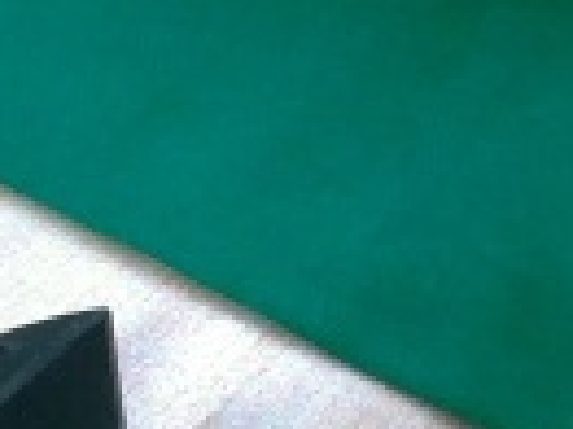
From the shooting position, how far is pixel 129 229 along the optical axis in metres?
0.116

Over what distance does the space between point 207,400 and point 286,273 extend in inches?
0.64

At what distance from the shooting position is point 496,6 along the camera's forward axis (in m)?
0.123

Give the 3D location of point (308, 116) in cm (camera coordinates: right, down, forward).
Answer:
(0.3, -1.2, 12.0)

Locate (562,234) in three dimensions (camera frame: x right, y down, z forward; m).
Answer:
(0.031, 0.002, 0.105)

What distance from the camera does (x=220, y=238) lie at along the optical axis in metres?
0.113

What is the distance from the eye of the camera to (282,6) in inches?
5.09

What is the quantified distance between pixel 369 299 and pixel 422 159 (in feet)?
0.063

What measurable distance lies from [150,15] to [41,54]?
0.047 feet

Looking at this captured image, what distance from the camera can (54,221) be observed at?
0.395ft

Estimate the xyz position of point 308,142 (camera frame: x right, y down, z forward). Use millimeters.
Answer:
(3, -9, 118)

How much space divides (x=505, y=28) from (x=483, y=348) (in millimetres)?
44

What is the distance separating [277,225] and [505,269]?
2.7 cm

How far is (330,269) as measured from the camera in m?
0.108

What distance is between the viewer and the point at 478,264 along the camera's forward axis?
10.5 centimetres

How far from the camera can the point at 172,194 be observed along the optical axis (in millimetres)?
117

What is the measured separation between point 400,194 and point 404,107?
0.50 inches

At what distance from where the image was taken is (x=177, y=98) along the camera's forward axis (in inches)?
4.90
